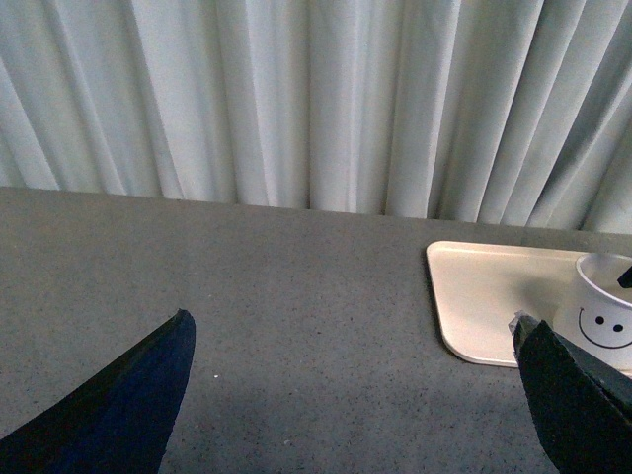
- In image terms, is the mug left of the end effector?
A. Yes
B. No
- B. No
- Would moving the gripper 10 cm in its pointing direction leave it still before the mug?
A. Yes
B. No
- A. Yes
